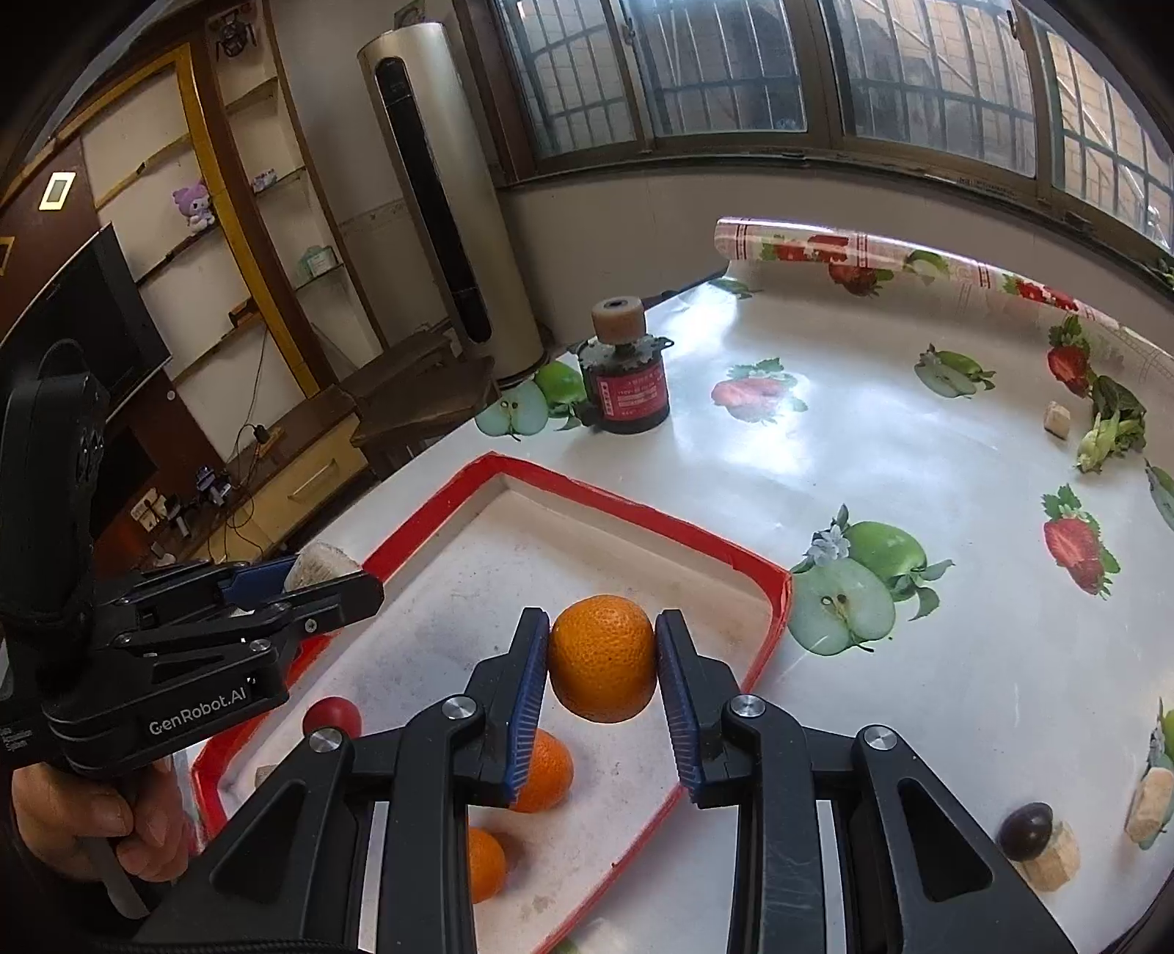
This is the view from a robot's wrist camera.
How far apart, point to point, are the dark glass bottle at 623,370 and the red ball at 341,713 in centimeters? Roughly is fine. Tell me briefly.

My estimate is 26 centimeters.

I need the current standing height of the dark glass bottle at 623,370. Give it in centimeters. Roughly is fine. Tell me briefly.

Its top is 9 centimeters up.

